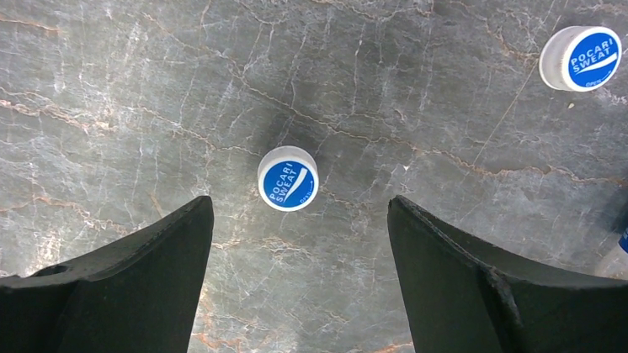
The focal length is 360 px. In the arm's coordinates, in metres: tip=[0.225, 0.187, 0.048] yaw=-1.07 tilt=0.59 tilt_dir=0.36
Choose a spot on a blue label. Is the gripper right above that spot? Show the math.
Blue label: pixel (594, 60)
Where the gripper would land: (295, 181)
Offset right in the image ≈ 0.138 m
Offset up in the image ≈ 0.057 m
Image right, in the arm's axes = (cos(yaw), sin(yaw)) = (cos(-1.07), sin(-1.07)) = (0.480, -0.877)
Image up, in the arm's axes = (-sin(yaw), cos(yaw)) = (0.877, 0.480)
Move = offset right × image right + offset up × image up = 0.138 × (0.480, -0.877) + 0.057 × (0.877, 0.480) = (0.116, -0.094) m
New position = tip + move = (0.225, 0.187) + (0.116, -0.094) = (0.341, 0.093) m
Distance to move = √(0.116² + (-0.094)²) = 0.149 m
Lined up (within 0.02 m)? 0.149 ≥ 0.02, so no
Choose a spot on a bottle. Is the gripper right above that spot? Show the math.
Bottle: pixel (624, 266)
Where the gripper would land: (295, 181)
Offset right in the image ≈ 0.201 m
Offset up in the image ≈ -0.066 m
Image right, in the arm's axes = (cos(yaw), sin(yaw)) = (cos(-1.07), sin(-1.07)) = (0.480, -0.877)
Image up, in the arm's axes = (-sin(yaw), cos(yaw)) = (0.877, 0.480)
Move = offset right × image right + offset up × image up = 0.201 × (0.480, -0.877) + (-0.066) × (0.877, 0.480) = (0.039, -0.208) m
New position = tip + move = (0.225, 0.187) + (0.039, -0.208) = (0.264, -0.021) m
Distance to move = √(0.039² + (-0.208)²) = 0.212 m
Lined up (within 0.02 m)? 0.212 ≥ 0.02, so no
